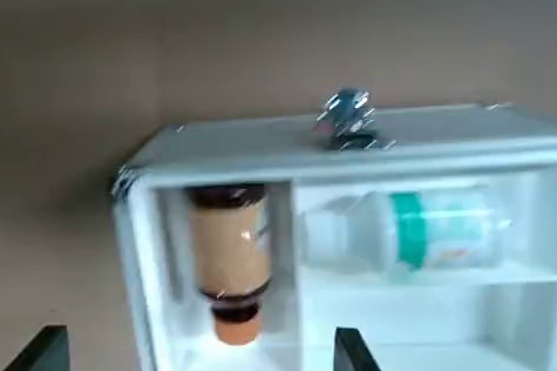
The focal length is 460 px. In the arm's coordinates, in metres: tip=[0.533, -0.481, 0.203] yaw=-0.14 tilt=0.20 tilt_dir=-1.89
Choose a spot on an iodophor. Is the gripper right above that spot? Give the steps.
Iodophor: at (233, 244)
Where the gripper would land: (220, 233)
Error right in the picture: about 0.007 m
Error up in the picture: about -0.006 m
Picture right, in the arm's axes = (cos(yaw), sin(yaw)) = (cos(-0.14), sin(-0.14)) = (0.990, -0.140)
Picture up, in the arm's axes = (-sin(yaw), cos(yaw)) = (0.140, 0.990)
Move = error right * picture right + error up * picture up = 0.007 * (0.990, -0.140) + (-0.006) * (0.140, 0.990) = (0.006, -0.007) m
New position = tip + move = (0.533, -0.481) + (0.006, -0.007) = (0.539, -0.488) m
Length of the move = sqrt(0.006^2 + (-0.007)^2) = 0.009 m
Lined up (within 0.02 m)? 0.009 < 0.02, so yes
